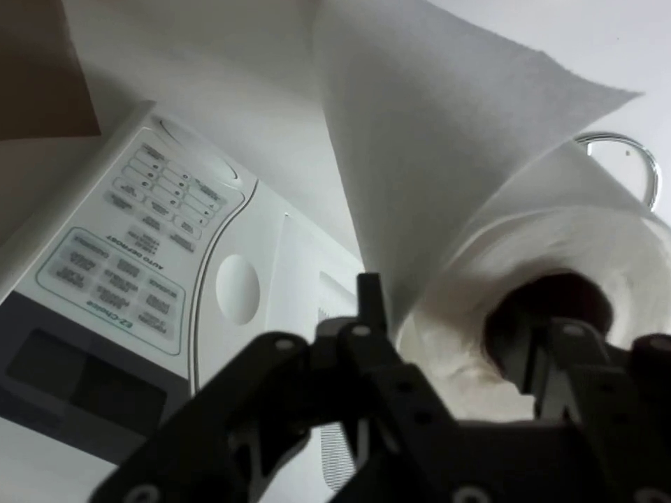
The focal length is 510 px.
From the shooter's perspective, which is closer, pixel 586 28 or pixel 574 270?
pixel 574 270

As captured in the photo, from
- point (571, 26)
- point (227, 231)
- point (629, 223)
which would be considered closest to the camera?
point (629, 223)

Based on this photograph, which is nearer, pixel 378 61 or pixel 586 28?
pixel 378 61

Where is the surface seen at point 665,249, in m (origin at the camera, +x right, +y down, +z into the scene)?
(0.093, 0.000, 0.144)

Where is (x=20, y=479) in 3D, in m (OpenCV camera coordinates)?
(-0.094, 0.068, 0.154)

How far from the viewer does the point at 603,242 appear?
0.142m

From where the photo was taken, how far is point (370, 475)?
0.084 m

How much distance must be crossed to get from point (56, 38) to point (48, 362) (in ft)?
0.940

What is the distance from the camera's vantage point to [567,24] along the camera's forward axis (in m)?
0.371

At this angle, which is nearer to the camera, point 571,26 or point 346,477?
point 346,477

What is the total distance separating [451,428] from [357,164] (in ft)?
0.485

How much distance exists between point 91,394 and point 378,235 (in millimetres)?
118

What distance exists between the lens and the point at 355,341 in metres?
0.122

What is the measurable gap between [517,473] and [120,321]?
0.179 meters

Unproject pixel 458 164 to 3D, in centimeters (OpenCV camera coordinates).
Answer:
(3.7, -2.6, 15.5)

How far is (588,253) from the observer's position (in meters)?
0.144

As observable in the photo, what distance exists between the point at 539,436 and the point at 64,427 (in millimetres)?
152

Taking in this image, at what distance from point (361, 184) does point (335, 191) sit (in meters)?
0.230

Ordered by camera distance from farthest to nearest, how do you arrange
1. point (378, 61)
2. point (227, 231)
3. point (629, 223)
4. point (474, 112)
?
point (227, 231)
point (378, 61)
point (474, 112)
point (629, 223)

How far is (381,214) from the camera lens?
0.608 feet

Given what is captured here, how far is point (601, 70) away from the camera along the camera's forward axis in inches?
15.33

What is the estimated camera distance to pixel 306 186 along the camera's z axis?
43.7 cm

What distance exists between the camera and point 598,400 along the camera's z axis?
93 millimetres
